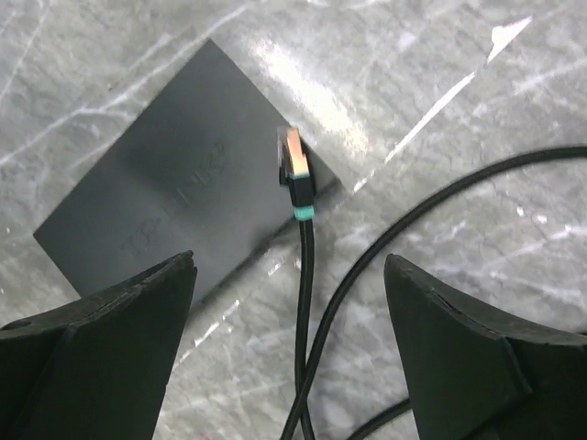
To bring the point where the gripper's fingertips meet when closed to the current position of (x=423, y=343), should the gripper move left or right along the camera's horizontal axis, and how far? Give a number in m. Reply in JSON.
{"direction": "right", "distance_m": 0.040}

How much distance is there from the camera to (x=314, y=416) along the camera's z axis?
215 mm

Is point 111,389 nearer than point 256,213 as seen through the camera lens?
Yes

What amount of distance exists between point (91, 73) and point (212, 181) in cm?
12.1

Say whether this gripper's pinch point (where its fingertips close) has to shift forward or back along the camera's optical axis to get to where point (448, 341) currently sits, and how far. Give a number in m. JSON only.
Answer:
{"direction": "back", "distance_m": 0.064}

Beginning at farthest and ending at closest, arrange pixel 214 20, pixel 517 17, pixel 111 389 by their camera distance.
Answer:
1. pixel 214 20
2. pixel 517 17
3. pixel 111 389

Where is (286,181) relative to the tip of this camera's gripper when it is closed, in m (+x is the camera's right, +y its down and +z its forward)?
(-0.002, -0.037, 0.032)

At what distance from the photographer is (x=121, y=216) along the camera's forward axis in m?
0.202

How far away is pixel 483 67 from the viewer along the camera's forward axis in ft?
0.608

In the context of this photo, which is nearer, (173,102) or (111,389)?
(111,389)

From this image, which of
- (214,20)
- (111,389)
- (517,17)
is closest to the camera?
(111,389)

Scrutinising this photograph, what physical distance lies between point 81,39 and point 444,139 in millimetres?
232

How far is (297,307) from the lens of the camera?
21.2cm

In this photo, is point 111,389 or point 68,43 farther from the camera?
point 68,43

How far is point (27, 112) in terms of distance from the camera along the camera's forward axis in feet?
0.789

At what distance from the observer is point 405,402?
0.659ft

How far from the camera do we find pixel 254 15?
20.7cm

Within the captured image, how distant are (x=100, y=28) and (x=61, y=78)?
0.042m

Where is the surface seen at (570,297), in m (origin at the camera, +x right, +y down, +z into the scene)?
(0.139, 0.041, 0.184)

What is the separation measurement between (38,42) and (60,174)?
87 mm

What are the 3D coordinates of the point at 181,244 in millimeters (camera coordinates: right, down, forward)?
(-65, 14, 197)

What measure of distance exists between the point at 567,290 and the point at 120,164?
0.813 feet

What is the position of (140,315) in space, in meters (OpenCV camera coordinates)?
(-0.046, 0.028, 0.103)

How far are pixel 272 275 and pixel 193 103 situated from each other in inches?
4.16

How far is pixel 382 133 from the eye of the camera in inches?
7.76

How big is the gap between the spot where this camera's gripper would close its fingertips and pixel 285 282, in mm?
67

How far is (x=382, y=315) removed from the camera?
203mm
